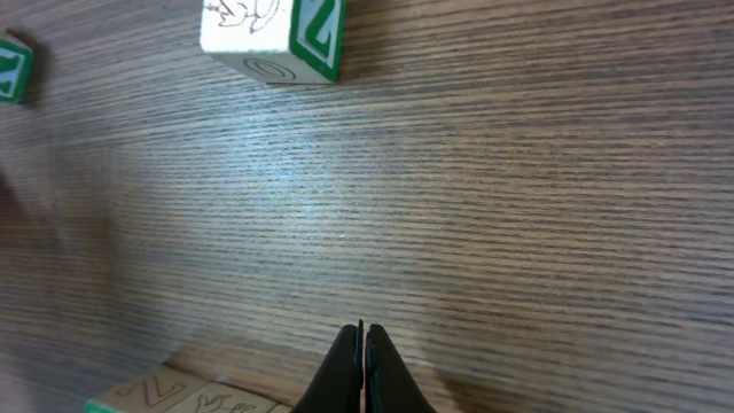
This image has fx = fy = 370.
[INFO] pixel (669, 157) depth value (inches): 3.7
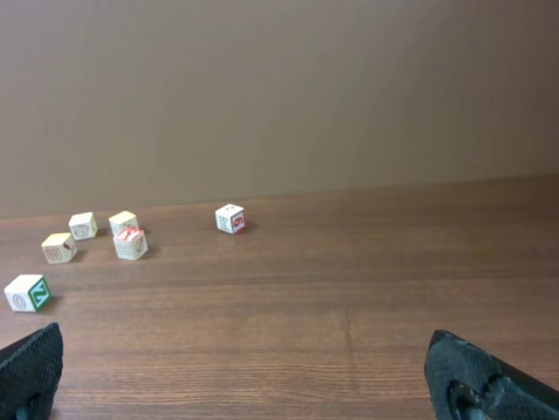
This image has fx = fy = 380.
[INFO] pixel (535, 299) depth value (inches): 14.9
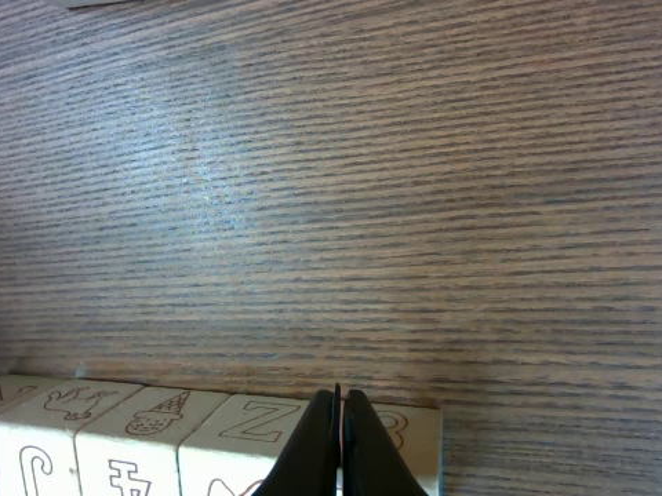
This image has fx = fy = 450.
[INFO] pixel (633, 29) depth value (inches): 3.7
